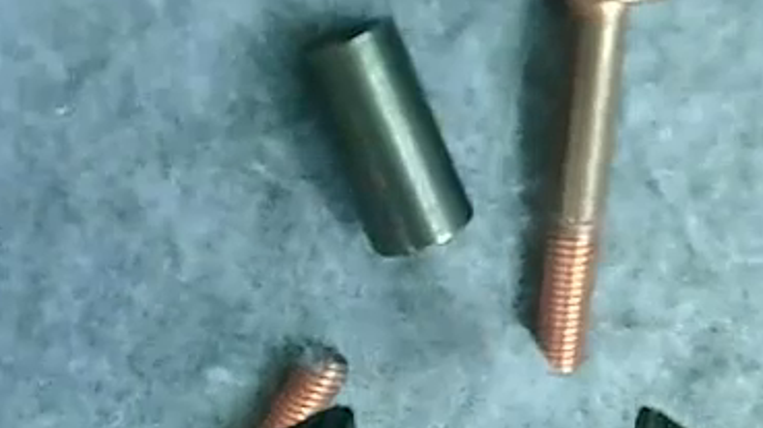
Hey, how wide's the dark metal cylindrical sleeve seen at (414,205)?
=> ~15 millimetres
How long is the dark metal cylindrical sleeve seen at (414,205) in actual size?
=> ~34 millimetres
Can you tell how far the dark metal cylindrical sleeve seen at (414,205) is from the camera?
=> ~144 millimetres
